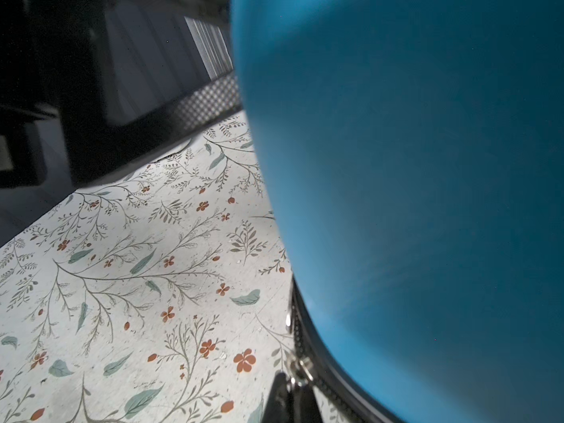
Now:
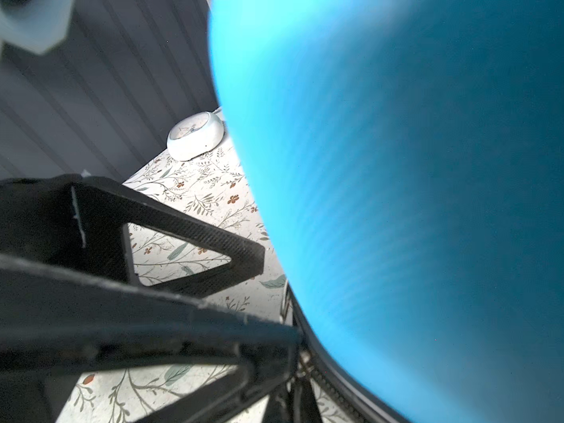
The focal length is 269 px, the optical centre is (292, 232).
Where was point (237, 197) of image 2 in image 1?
[206, 203]
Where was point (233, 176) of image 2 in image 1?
[203, 181]
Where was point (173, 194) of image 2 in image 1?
[137, 200]
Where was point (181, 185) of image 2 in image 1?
[146, 189]
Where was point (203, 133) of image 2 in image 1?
hidden
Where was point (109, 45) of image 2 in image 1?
hidden
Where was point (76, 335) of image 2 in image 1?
moved
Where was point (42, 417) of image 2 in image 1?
moved
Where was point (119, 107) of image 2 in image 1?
hidden
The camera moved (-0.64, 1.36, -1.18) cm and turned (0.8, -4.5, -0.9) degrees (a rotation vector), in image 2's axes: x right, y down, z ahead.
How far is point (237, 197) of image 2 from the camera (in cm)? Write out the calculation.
In image 1: (206, 203)
Lens distortion: small
With the camera's turn undone = (206, 203) rotated by (-0.8, 4.5, 0.9) degrees = (229, 206)
Parallax in y = 206 - 197 = 9 px, too small to triangulate
Depth by eye ~ 35.8 cm
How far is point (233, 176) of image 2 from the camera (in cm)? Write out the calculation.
In image 1: (203, 181)
Lens distortion: small
With the camera's turn undone = (203, 181) rotated by (-0.8, 4.5, 0.9) degrees = (227, 185)
Parallax in y = 185 - 176 = 9 px, too small to triangulate
Depth by eye ~ 39.3 cm
